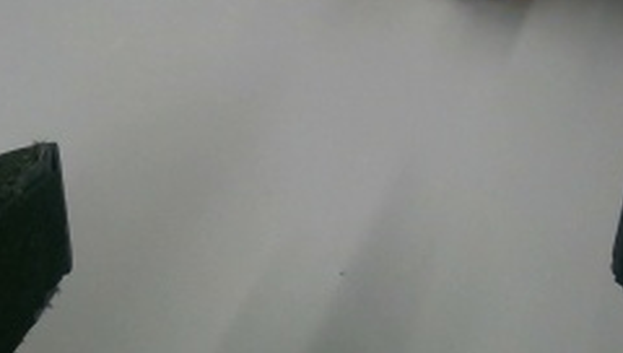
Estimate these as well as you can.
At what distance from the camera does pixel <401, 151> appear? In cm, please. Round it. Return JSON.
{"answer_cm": 20}
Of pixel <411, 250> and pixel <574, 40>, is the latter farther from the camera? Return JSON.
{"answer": true}
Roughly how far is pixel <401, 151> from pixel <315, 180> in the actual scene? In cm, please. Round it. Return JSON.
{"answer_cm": 3}
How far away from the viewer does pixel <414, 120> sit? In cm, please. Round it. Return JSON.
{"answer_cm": 21}
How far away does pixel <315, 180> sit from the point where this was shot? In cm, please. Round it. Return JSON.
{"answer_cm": 18}
